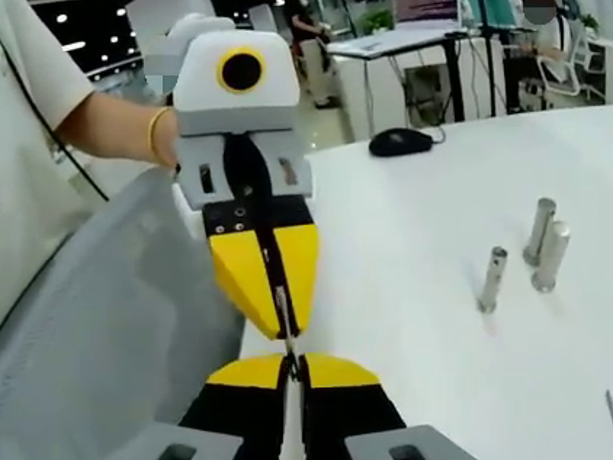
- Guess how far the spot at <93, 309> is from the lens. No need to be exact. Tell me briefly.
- Roughly 201 millimeters.
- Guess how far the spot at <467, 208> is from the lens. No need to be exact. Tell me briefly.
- Roughly 337 millimeters.
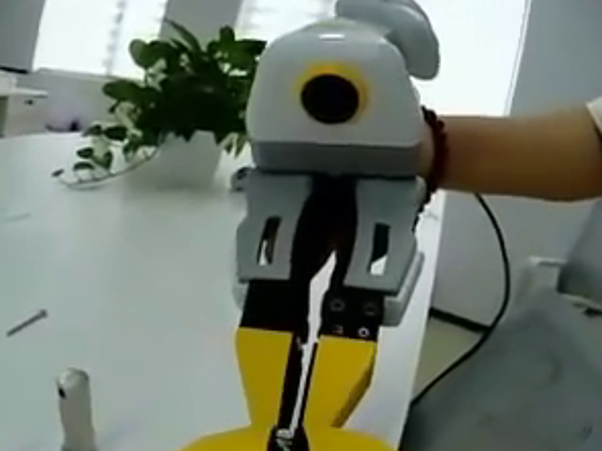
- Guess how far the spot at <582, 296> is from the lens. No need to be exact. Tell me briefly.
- Roughly 1749 millimeters.
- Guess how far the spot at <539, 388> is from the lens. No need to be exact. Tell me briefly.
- Roughly 249 millimeters.
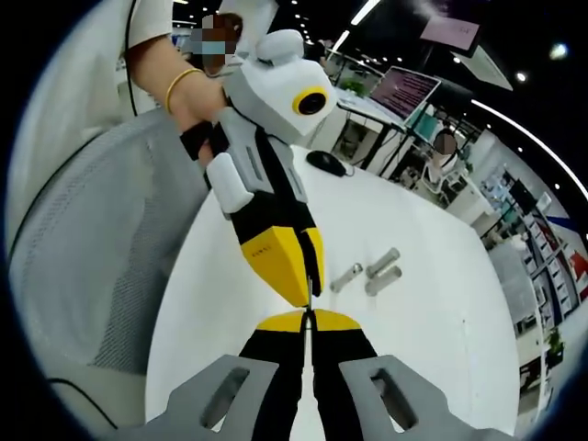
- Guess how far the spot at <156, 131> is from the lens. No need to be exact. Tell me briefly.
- Roughly 176 millimeters.
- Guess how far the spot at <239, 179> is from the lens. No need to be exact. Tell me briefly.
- Roughly 98 millimeters.
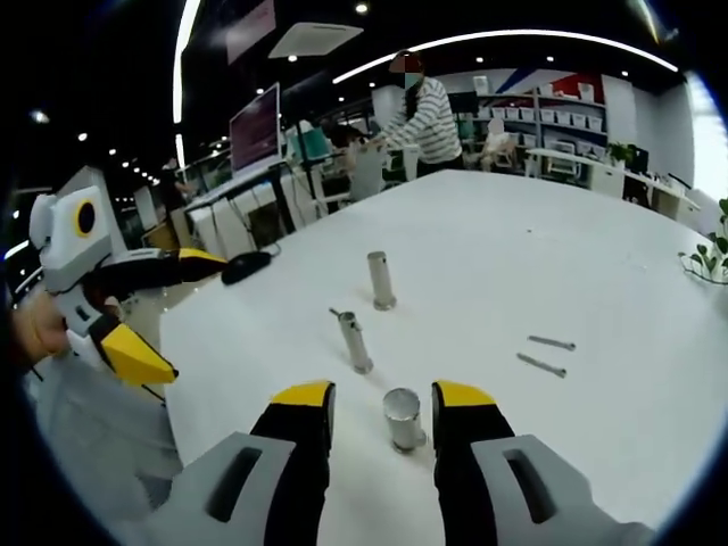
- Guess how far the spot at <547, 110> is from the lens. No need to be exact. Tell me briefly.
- Roughly 2811 millimeters.
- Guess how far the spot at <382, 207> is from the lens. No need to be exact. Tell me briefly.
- Roughly 616 millimeters.
